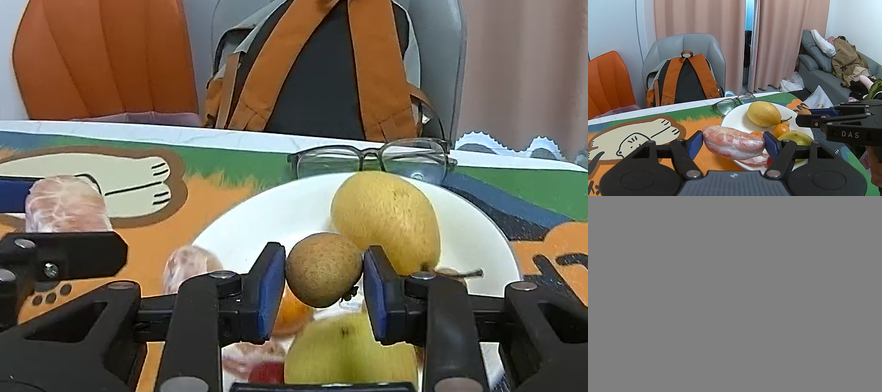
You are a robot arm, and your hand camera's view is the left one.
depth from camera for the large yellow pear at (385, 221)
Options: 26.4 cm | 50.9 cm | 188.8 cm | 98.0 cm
26.4 cm
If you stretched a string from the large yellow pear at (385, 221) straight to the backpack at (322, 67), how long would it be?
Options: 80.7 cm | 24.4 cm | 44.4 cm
44.4 cm
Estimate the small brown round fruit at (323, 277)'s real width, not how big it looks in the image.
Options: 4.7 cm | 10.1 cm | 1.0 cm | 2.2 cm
2.2 cm
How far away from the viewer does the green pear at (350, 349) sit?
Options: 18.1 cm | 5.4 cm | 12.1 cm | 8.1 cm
18.1 cm
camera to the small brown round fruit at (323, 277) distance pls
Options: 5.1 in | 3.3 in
5.1 in
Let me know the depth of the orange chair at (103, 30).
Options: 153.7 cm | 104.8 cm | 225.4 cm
104.8 cm
